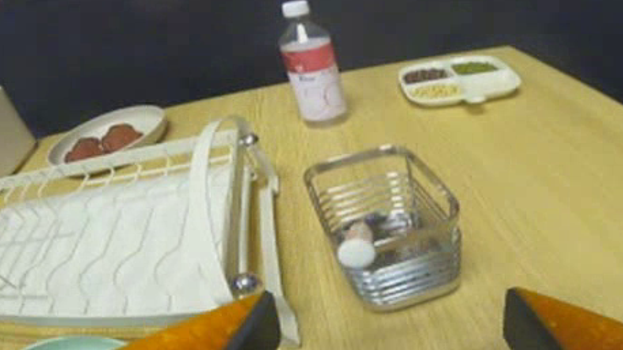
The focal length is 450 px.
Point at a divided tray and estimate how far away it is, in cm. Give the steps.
Position in the image: (459, 81)
Endpoints: (400, 86), (518, 77)
Apparent span = sqrt((518 - 400)^2 + (86 - 77)^2) = 118 px
Real span ≈ 16.4 cm
Distance = focal length * real span / apparent span = 450 * 16.4 / 118 = 62.5 cm
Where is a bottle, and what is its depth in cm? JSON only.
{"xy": [312, 67], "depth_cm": 50.2}
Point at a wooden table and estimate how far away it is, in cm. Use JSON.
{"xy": [581, 214], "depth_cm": 34.5}
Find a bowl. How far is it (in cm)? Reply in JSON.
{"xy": [108, 135], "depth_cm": 59.1}
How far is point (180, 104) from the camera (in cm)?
75.4
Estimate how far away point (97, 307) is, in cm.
30.2
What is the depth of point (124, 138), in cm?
57.9
